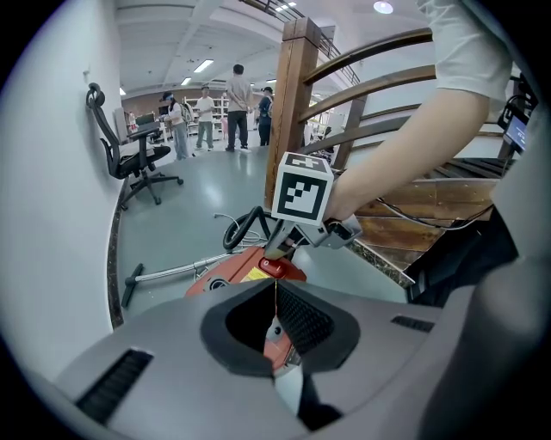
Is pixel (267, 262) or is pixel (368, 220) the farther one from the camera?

Pixel (368, 220) is the more distant one.

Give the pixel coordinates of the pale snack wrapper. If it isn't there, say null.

null

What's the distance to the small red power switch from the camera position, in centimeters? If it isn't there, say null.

Estimated at 25.6 cm.

